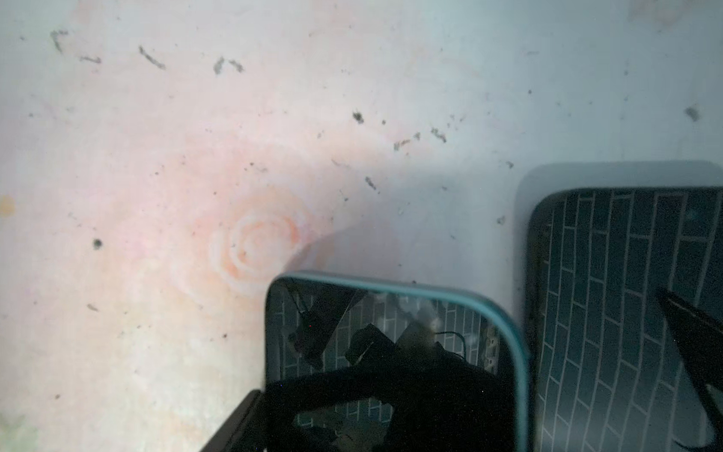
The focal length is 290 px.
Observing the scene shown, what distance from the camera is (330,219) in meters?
0.095

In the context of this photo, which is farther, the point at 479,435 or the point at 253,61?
the point at 253,61

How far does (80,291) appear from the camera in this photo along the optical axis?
9.4 centimetres

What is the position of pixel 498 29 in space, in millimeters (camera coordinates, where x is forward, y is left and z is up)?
(95, -44, 58)

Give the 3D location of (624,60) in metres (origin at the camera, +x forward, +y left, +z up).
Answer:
(0.095, -0.083, 0.049)

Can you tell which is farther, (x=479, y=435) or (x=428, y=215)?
(x=428, y=215)

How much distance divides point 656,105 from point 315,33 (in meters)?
0.111

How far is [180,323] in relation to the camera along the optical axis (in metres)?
0.095

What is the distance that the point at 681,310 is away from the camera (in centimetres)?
7.7

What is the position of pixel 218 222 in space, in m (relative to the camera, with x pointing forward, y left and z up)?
(0.095, 0.047, 0.001)

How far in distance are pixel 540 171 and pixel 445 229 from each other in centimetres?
3.5

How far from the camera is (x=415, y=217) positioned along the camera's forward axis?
9.5 centimetres

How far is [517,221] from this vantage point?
0.095 metres

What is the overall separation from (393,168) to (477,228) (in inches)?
1.29

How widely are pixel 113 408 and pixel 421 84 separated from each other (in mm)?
145

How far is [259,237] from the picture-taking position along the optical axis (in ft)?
0.311

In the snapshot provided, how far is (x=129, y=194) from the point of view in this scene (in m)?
0.094

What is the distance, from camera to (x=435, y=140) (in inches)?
3.74

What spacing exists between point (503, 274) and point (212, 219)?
0.097 m

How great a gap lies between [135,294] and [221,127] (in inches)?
2.34
